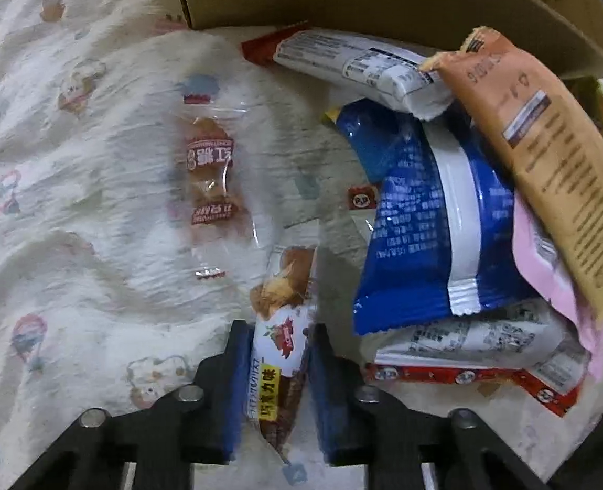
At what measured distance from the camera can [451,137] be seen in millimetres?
83

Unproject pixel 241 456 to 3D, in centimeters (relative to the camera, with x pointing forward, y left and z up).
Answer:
(11.2, 2.3, -8.8)

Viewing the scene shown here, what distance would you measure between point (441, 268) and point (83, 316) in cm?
13.5

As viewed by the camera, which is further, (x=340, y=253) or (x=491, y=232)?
(x=340, y=253)

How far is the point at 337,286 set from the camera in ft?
0.426

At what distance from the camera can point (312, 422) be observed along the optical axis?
0.121 metres

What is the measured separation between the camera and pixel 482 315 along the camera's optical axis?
0.276 ft

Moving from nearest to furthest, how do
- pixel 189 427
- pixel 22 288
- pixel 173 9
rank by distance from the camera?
pixel 189 427, pixel 22 288, pixel 173 9

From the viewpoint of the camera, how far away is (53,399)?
0.327ft

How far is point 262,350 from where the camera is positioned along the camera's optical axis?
103 mm

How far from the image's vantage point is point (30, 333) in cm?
10.4

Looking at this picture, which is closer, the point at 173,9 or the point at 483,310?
the point at 483,310

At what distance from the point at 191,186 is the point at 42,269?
8.0 cm

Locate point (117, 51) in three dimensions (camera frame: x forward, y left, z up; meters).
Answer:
(0.115, 0.085, 0.094)

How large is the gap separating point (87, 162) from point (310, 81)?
0.348 feet

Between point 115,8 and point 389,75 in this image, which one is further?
point 115,8

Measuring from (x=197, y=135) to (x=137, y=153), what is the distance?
27 mm

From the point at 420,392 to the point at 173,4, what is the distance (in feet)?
0.760

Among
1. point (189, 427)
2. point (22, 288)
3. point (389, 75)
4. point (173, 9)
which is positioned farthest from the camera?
point (173, 9)

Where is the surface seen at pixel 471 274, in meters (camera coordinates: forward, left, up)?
(0.078, -0.046, -0.008)

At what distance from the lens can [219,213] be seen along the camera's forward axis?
12.1 cm

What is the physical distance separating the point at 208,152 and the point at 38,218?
0.283 feet

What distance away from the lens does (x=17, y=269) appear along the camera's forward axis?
4.13 inches
